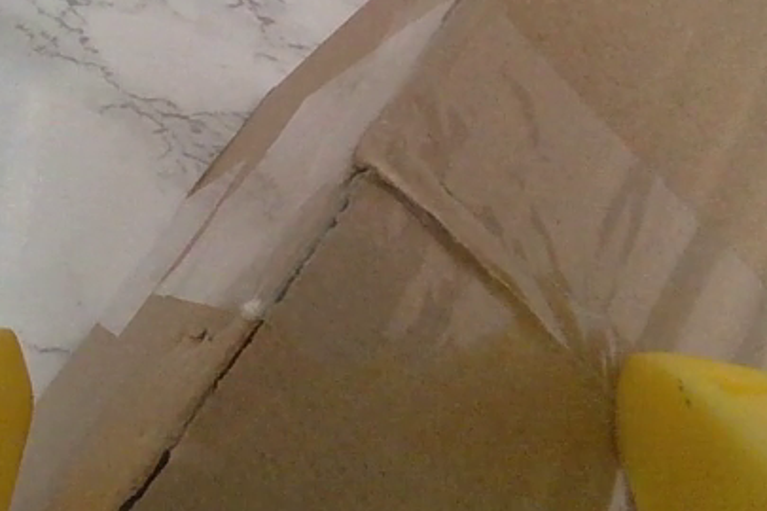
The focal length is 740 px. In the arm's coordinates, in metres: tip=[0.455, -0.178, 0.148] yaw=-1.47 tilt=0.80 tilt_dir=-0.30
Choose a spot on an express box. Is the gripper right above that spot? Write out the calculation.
Express box: at (527, 324)
Going straight down, the gripper lands at: (323, 379)
Error right in the picture ≈ 0.021 m
Error up in the picture ≈ 0.007 m
Picture right, in the arm's axes = (cos(yaw), sin(yaw)) = (cos(-1.47), sin(-1.47)) = (0.101, -0.995)
Picture up, in the arm's axes = (-sin(yaw), cos(yaw)) = (0.995, 0.101)
Move = error right × picture right + error up × picture up = 0.021 × (0.101, -0.995) + 0.007 × (0.995, 0.101) = (0.009, -0.020) m
Goal = tip + move = (0.455, -0.178) + (0.009, -0.020) = (0.464, -0.198) m
Length of the move = √(0.009² + (-0.020)²) = 0.022 m
Lined up (within 0.02 m)? 0.022 ≥ 0.02, so no
